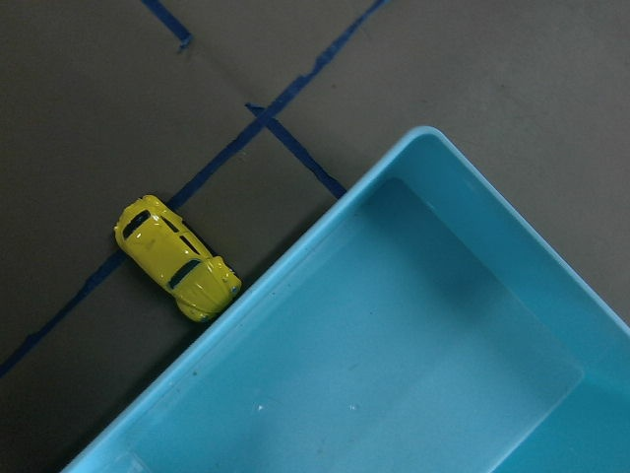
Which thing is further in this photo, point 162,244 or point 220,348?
point 220,348

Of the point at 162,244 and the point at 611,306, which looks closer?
the point at 162,244

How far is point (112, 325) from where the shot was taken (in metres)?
0.342

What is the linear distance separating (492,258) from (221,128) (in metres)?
0.227

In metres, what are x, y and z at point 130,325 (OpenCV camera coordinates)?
(-0.140, 0.068, 0.343)

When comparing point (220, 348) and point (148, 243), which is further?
point (220, 348)

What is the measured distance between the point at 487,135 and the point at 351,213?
0.124 m

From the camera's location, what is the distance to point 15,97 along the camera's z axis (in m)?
0.341

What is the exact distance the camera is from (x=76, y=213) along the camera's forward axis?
342 mm

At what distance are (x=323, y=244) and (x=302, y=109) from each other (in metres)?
0.105

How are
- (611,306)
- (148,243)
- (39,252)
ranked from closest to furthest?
(148,243), (39,252), (611,306)

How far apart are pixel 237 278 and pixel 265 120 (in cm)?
12.2

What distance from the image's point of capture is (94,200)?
0.342 metres

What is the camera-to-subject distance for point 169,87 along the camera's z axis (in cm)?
34.6

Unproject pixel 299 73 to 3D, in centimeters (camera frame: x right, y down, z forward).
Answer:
(-1.3, -12.5, 35.1)

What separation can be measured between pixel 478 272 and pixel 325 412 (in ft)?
0.525

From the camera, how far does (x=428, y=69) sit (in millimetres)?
356

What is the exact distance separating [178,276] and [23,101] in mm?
181

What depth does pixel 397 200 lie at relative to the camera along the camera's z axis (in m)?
0.351

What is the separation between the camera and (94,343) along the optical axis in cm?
34.2

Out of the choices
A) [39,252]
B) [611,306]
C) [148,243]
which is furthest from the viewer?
[611,306]

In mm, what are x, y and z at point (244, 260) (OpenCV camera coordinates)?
(-55, 20, 347)

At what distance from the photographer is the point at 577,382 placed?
1.171ft
